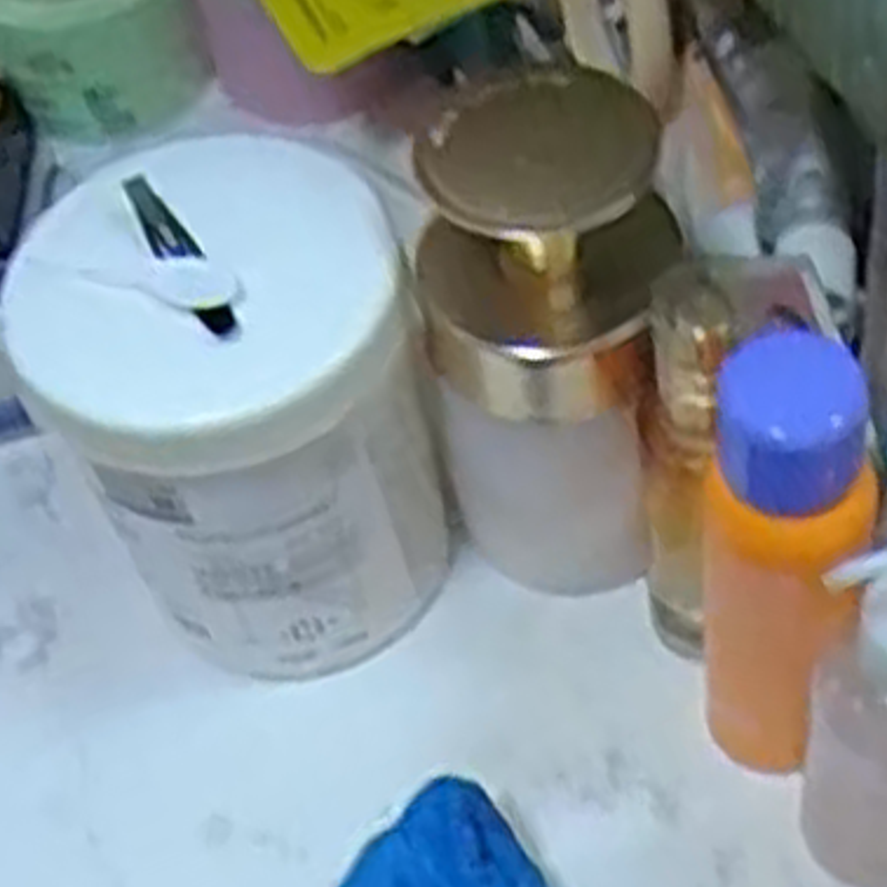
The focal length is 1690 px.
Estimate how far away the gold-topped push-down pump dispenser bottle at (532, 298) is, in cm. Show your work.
Edge pixels: (552, 69), (552, 594)
Actual size ≈ 16.0 cm
Apparent size = 594 - 69 = 525 px
Distance from the camera = focal length * actual size / apparent size = 1690 * 16.0 / 525 = 51.5 cm
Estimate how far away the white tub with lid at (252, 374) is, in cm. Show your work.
Edge pixels: (245, 132), (245, 677)
Actual size ≈ 16.6 cm
Apparent size = 677 - 132 = 545 px
Distance from the camera = focal length * actual size / apparent size = 1690 * 16.6 / 545 = 51.5 cm
